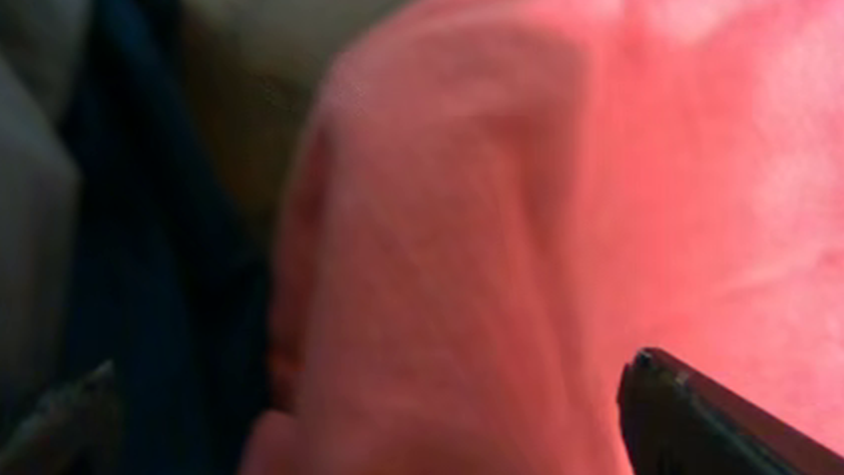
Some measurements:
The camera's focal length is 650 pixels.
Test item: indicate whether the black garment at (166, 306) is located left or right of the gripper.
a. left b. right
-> a
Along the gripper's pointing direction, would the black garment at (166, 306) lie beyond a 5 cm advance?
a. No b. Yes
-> a
